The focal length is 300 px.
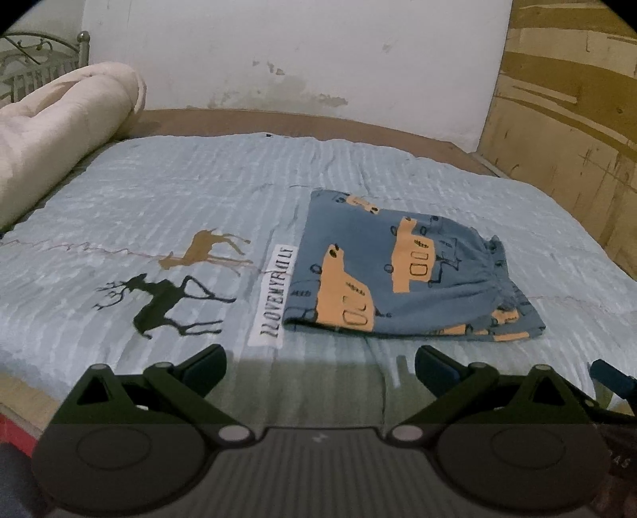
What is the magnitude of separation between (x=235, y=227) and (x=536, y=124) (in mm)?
1280

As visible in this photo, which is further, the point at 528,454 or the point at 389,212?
the point at 389,212

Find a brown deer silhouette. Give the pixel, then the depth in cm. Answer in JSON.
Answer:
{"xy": [207, 250], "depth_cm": 26.1}

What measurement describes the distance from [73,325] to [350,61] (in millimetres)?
1481

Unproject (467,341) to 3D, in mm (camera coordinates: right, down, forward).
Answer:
(114, 52, 207)

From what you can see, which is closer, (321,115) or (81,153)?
(81,153)

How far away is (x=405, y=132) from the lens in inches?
51.22

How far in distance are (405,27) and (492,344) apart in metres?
1.500

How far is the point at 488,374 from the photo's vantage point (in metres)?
0.083

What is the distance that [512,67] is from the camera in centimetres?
95.5

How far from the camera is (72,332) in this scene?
5.69 inches

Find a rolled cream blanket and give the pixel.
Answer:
[59, 139]

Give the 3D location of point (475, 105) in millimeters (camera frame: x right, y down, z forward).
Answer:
(818, -900, 1227)

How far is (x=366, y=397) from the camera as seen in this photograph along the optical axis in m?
0.160

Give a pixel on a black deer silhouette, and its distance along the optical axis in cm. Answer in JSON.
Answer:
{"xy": [163, 305], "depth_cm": 19.3}

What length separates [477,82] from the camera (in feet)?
3.750

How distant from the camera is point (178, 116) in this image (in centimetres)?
104.8

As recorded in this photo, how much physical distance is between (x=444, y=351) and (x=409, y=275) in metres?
0.074

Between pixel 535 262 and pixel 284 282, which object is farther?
pixel 535 262

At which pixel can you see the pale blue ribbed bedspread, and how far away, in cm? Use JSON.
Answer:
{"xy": [191, 191], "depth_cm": 37.2}

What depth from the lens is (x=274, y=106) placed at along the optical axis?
1.297m
